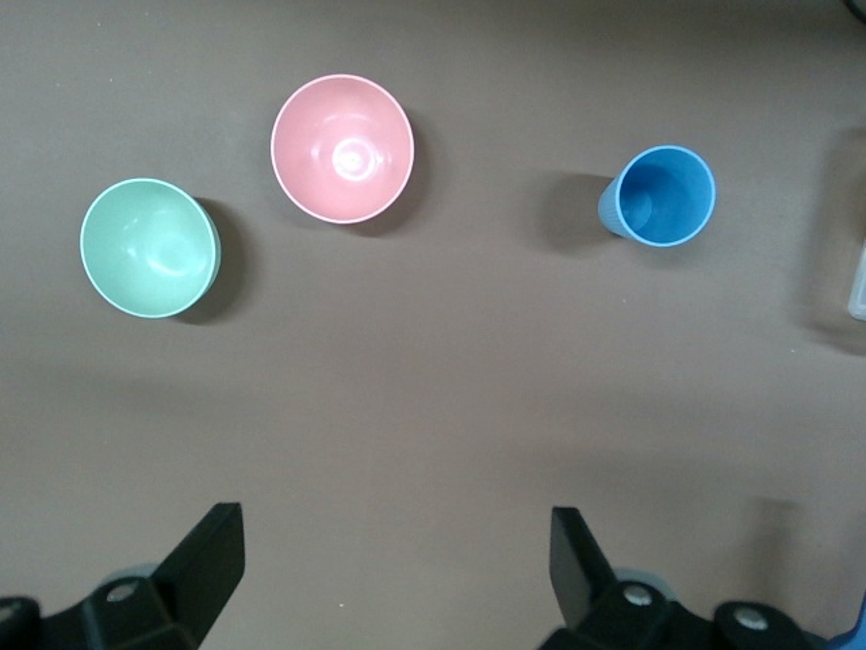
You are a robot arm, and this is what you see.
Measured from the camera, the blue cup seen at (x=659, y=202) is 51 cm away.
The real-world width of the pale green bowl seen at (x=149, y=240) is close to 13 cm.
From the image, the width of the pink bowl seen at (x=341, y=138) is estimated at 13 cm.
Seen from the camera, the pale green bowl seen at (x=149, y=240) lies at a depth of 54 cm.
